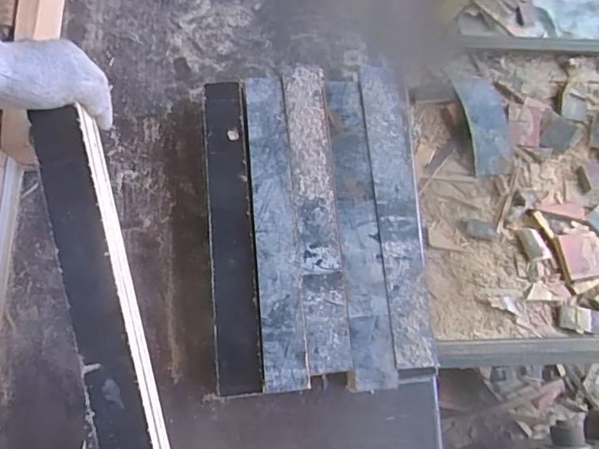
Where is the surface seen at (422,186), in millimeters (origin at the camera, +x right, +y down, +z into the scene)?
(185, -57, 731)

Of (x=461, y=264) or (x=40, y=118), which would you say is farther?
(x=461, y=264)

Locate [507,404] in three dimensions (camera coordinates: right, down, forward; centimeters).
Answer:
(44.4, 38.5, 103.7)

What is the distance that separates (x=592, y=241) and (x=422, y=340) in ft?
1.181

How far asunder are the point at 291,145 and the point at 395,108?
0.475ft

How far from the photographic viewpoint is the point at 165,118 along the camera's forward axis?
26.20 inches

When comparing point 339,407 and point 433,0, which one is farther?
point 433,0

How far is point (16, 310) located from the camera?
1.896 feet

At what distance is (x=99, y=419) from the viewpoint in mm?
435

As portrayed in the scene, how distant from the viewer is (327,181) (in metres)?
0.584

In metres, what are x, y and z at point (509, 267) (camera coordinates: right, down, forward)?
(0.300, 0.062, 0.694)

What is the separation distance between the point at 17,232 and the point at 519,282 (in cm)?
67.1

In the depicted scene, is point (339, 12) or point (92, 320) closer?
point (92, 320)

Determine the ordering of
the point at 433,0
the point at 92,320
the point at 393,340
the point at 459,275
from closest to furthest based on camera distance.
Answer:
1. the point at 92,320
2. the point at 393,340
3. the point at 459,275
4. the point at 433,0

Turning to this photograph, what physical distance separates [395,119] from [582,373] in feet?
2.693

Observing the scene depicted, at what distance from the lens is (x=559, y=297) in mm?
682

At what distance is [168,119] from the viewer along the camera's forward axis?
666 mm

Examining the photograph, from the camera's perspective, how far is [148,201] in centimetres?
62.8

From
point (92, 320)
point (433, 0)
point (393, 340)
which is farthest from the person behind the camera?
point (433, 0)

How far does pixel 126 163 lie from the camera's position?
641 millimetres

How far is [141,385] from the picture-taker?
44.7 cm

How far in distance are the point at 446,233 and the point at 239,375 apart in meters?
0.368

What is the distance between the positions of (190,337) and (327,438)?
19.8 centimetres
